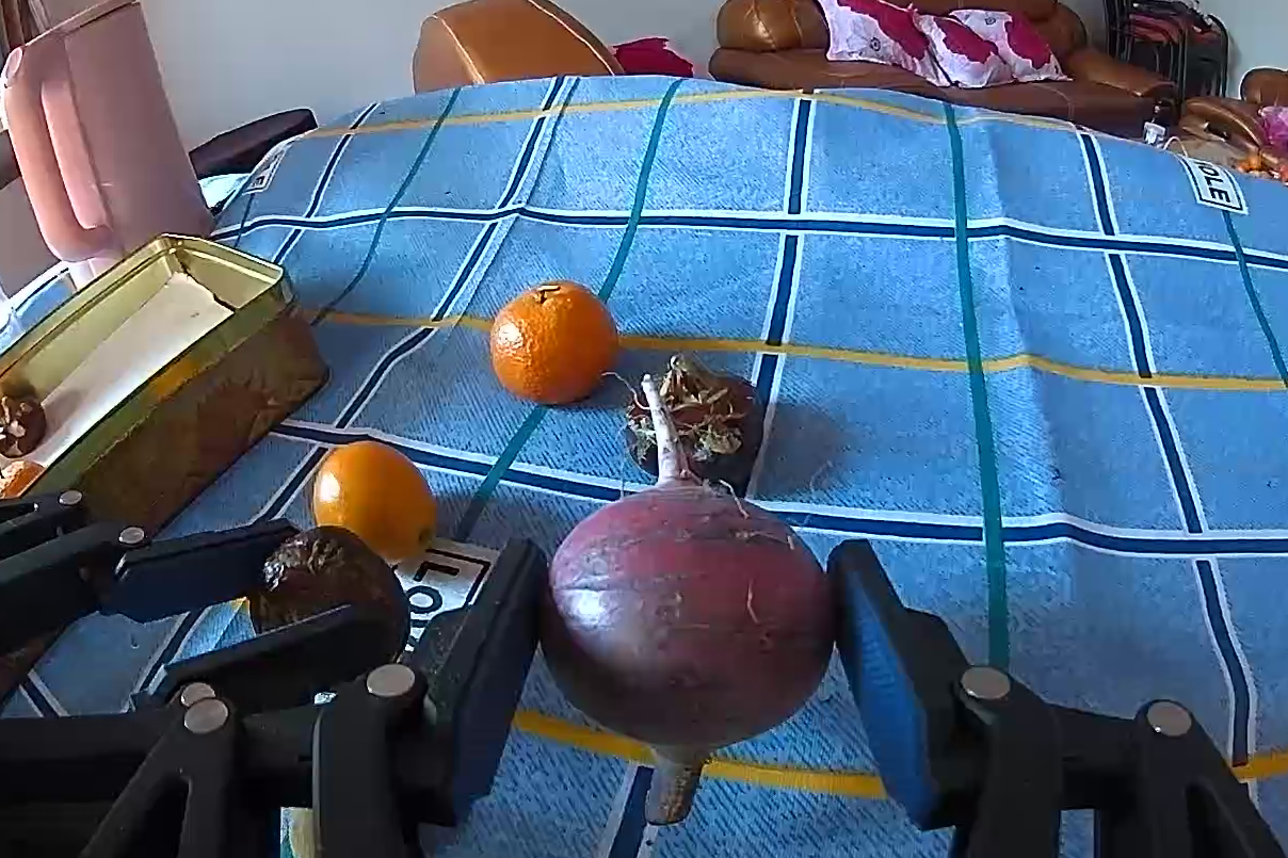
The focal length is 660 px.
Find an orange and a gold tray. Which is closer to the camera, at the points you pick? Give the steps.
Orange: at (553, 336), depth: about 22.1 cm
Gold tray: at (186, 422), depth: about 19.8 cm
Depths: 19.8 < 22.1
Closer: gold tray
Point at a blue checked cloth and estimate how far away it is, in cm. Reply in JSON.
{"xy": [1157, 441], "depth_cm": 19.0}
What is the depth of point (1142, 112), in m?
2.249
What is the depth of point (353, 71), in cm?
201.7
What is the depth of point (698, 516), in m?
0.106
